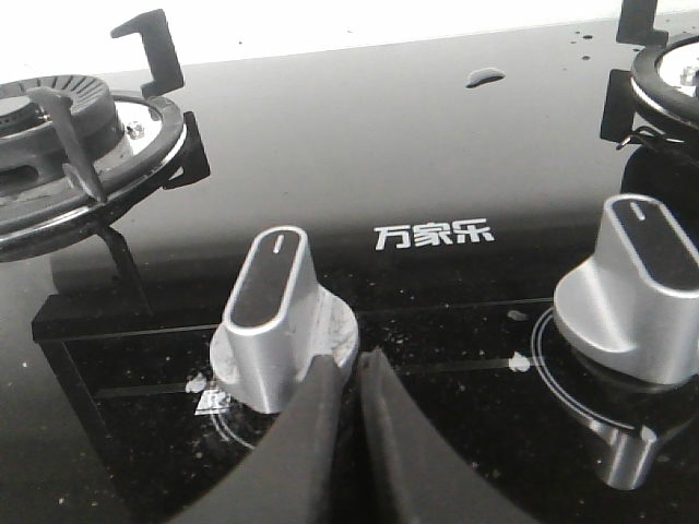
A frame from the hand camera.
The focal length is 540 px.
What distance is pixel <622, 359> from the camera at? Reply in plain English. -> From the lens, pixel <622, 359> is about 14.2cm away.
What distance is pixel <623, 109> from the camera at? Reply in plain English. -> From the lens, pixel <623, 109> is about 29.6cm away.
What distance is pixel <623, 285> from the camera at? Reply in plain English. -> From the lens, pixel <623, 285> is about 14.0cm away.
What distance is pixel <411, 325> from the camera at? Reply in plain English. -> From the lens, pixel <411, 325> is about 18.0cm away.
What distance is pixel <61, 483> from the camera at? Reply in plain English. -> From the lens, pixel <61, 483> is about 14.6cm away.
